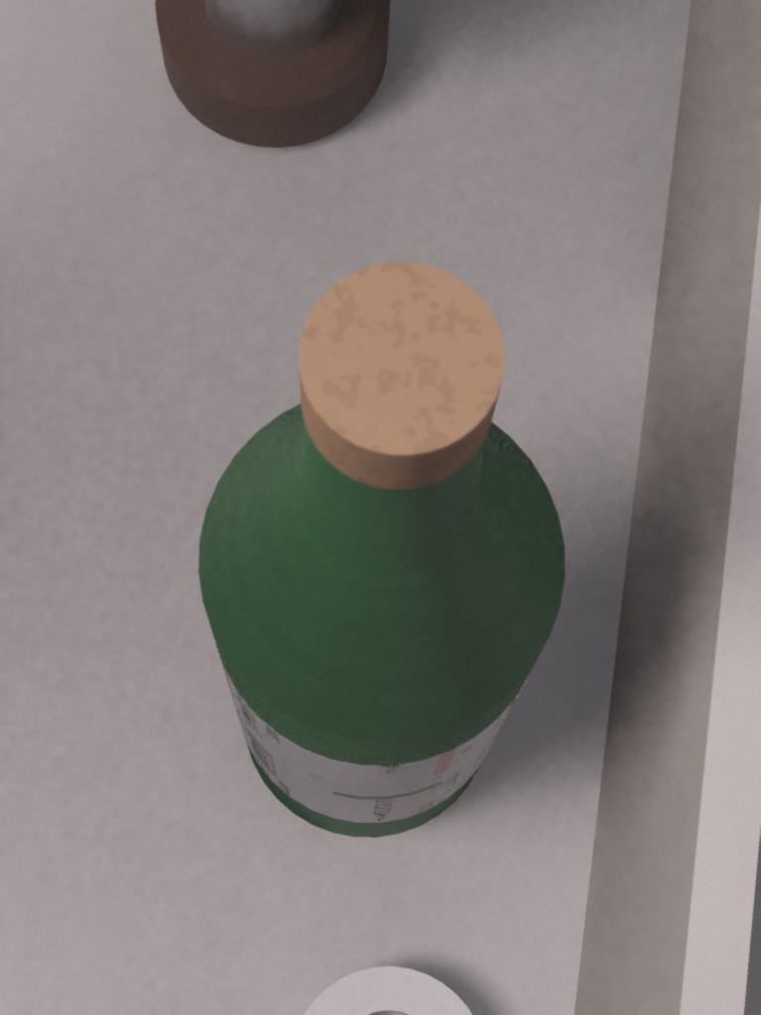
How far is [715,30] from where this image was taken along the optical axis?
1.780 ft

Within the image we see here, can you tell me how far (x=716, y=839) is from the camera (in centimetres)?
37.3

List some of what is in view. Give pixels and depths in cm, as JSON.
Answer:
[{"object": "bottle", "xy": [381, 559], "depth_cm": 31.1}]

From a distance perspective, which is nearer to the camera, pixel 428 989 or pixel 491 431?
pixel 491 431

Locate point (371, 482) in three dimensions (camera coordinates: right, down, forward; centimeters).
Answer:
(-0.1, -0.4, 27.1)

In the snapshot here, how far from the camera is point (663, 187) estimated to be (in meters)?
0.60

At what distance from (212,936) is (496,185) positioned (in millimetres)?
260

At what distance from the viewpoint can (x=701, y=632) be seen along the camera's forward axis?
1.333 feet

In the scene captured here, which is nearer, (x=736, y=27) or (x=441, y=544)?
(x=441, y=544)

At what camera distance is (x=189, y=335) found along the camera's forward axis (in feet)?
1.91

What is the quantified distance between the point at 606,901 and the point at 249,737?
110 mm

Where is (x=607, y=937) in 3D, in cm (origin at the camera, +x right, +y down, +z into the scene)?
(6.1, 11.5, 48.1)

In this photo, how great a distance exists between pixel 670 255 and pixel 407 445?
334 millimetres

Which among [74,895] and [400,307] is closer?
[400,307]

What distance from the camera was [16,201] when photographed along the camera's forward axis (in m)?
0.59

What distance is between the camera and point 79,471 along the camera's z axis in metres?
0.57

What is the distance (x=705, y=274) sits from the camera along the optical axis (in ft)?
1.60

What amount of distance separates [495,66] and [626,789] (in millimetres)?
261
